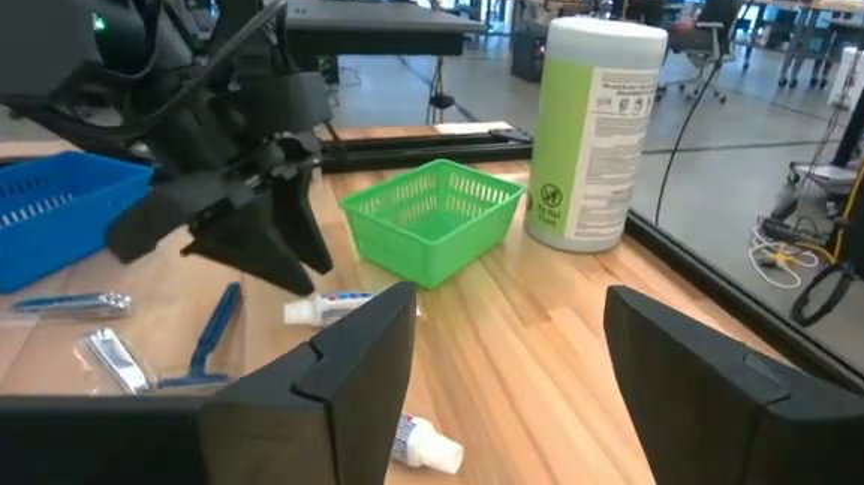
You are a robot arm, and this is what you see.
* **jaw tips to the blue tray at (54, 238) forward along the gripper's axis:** 25 cm
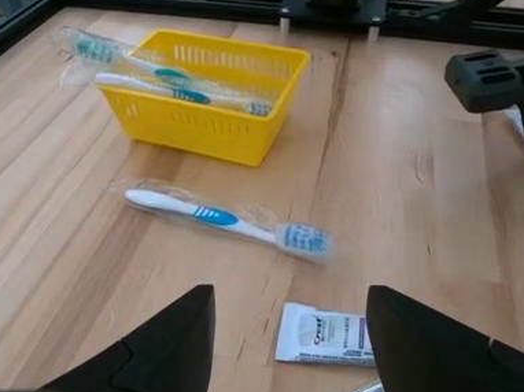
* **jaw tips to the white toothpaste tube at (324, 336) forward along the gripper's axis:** 12 cm
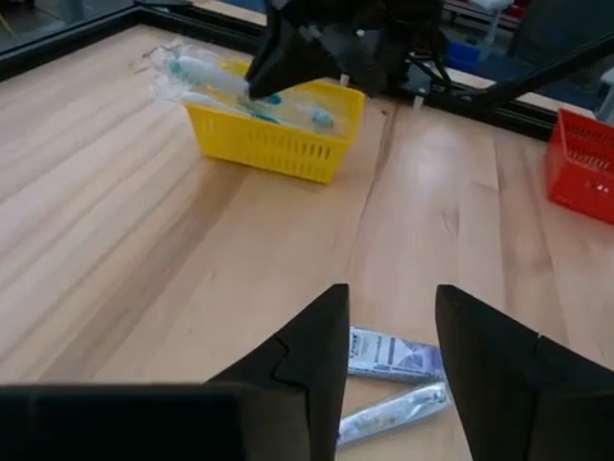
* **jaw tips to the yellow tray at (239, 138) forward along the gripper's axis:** 28 cm
